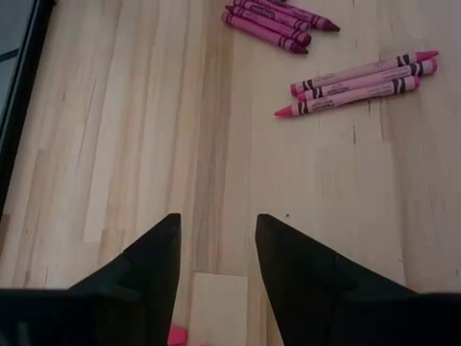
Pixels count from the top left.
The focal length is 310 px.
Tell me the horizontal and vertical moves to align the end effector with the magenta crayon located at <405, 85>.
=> For the TCP to aim directly at the magenta crayon located at <405, 85>, the required in-plane correction is 12.7 cm right and 4.3 cm up.
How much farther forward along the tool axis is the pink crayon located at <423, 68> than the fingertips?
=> The forward offset of the pink crayon located at <423, 68> from the gripper's fingertips along the gripper's pointing direction is 11.3 cm.
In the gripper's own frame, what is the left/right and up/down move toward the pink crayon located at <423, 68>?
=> Depth aside, aligning with the pink crayon located at <423, 68> needs a move of 13.7 cm right and 5.3 cm up.
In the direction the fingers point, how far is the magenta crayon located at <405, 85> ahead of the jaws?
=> Projected onto the approach axis, the distance from the fingertips to the magenta crayon located at <405, 85> comes to 11.2 cm.
